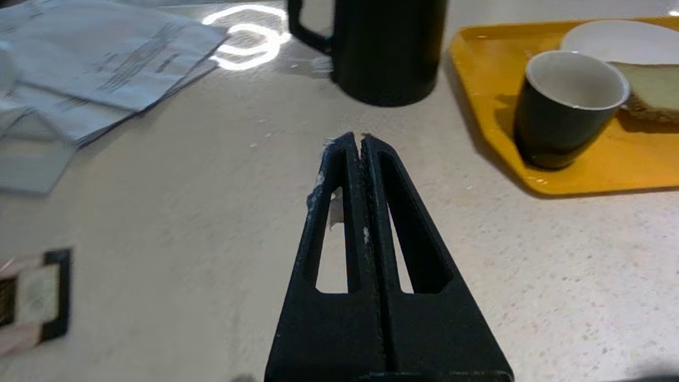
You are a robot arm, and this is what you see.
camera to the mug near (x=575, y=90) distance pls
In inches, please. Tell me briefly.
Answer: Measured from the camera, the mug near (x=575, y=90) is 19.1 inches away.
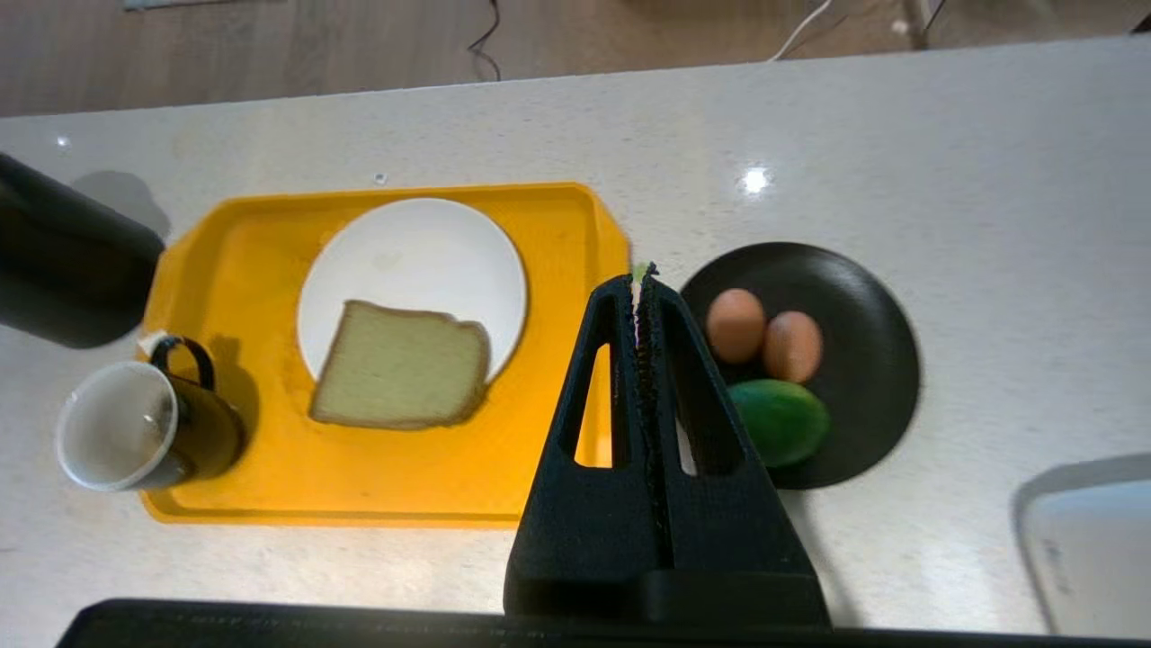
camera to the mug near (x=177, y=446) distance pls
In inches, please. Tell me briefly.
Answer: Measured from the camera, the mug near (x=177, y=446) is 16.3 inches away.
